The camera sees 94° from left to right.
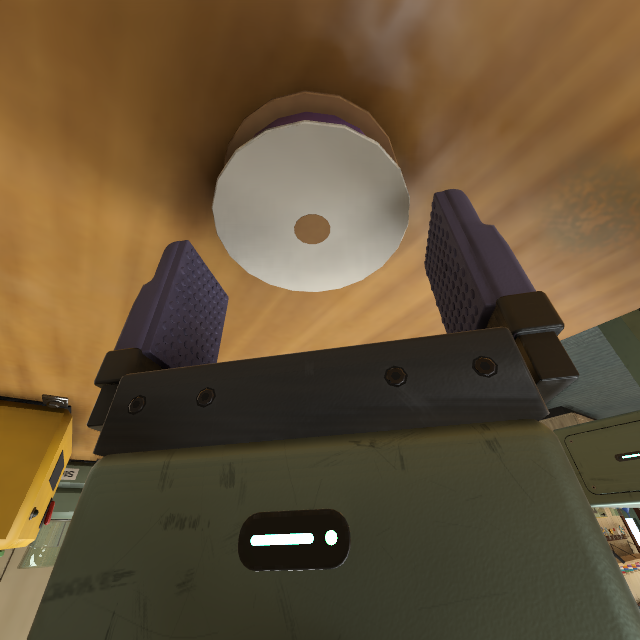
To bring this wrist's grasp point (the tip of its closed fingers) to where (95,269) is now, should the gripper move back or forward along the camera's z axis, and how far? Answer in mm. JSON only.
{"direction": "forward", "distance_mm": 55}

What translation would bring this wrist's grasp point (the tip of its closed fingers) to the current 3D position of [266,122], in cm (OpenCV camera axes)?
(-1.9, -5.0, -1.0)

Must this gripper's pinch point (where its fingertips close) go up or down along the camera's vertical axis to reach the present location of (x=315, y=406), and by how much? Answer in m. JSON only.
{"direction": "down", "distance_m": 0.047}

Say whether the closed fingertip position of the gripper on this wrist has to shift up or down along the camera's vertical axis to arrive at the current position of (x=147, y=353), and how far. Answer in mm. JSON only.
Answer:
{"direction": "down", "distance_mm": 39}

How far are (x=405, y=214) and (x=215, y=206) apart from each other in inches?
3.08

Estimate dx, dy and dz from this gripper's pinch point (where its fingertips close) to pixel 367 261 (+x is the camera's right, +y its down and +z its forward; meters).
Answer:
(0.026, 0.000, 0.018)

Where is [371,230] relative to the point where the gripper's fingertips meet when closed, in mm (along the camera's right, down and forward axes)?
(25, -11, 3)

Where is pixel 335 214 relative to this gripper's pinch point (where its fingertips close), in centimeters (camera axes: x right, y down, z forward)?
(0.9, -1.5, -0.4)

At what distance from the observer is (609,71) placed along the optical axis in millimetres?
110

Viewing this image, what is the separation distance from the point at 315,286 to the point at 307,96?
0.08 metres

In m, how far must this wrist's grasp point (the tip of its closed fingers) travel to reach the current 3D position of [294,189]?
0.03

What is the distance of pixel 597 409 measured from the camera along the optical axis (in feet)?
11.22

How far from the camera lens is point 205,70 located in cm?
10.6

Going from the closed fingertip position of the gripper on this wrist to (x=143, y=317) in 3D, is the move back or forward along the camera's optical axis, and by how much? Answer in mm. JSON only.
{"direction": "back", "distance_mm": 31}

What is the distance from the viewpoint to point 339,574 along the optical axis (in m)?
0.05

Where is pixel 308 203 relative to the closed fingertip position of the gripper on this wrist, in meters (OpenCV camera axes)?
(-0.002, -0.018, -0.009)

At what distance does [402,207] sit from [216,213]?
0.08 meters

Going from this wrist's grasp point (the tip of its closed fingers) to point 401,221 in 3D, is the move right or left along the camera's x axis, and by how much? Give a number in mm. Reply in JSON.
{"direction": "right", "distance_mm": 38}

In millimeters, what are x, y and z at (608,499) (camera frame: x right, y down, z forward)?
(331, 206, 342)

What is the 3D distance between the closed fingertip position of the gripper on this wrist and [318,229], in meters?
0.01
